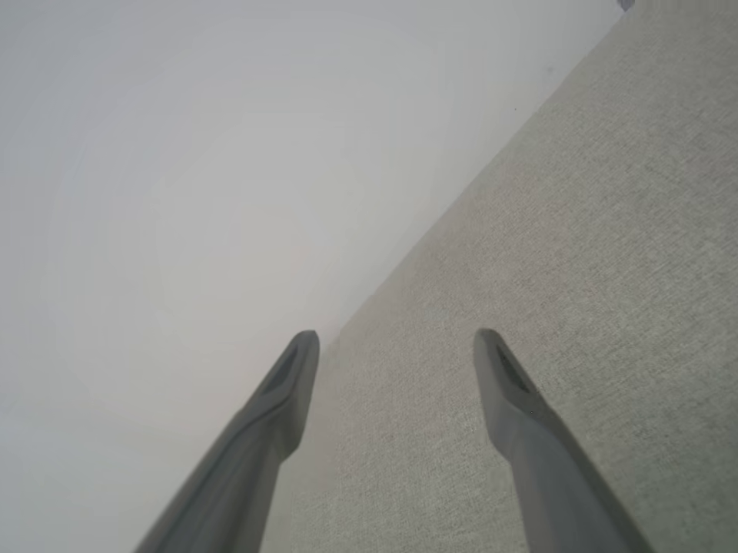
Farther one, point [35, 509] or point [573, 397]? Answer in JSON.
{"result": "point [35, 509]"}
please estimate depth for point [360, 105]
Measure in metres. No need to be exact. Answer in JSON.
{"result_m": 0.52}
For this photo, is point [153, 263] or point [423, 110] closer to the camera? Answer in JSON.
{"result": "point [423, 110]"}
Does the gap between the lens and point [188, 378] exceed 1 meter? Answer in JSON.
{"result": false}
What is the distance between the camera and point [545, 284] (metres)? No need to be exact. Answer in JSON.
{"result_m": 0.22}
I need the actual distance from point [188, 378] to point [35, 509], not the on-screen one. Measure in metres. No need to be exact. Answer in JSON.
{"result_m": 0.55}
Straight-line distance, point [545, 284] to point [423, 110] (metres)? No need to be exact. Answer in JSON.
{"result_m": 0.39}
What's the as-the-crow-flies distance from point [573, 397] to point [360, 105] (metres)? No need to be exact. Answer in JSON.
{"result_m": 0.47}
